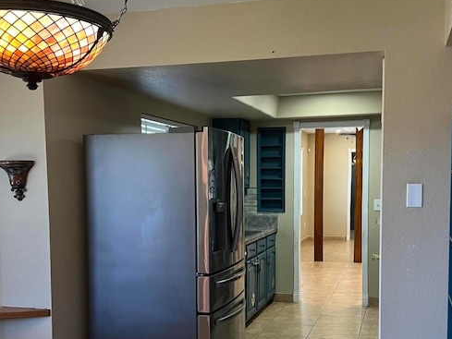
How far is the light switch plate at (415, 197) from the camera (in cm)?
296.9
